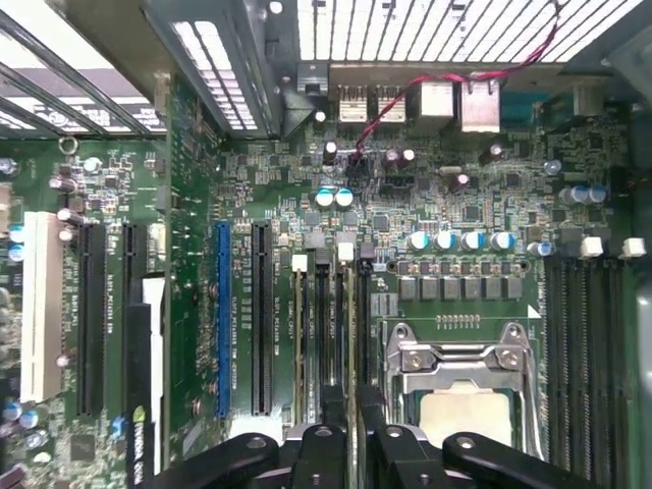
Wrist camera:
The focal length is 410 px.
Looking from the camera, how much further away is pixel (246,150) than pixel (131,336)?
[1] 7.3 cm
[2] 4.1 cm

1

Say the depth of pixel (501,138).
[1] 33.7 cm
[2] 20.3 cm
[3] 7.4 cm
[4] 12.2 cm

2

From pixel (408,171), how far is pixel (234,289)?
[1] 10.3 cm
[2] 7.3 cm
[3] 14.6 cm

1

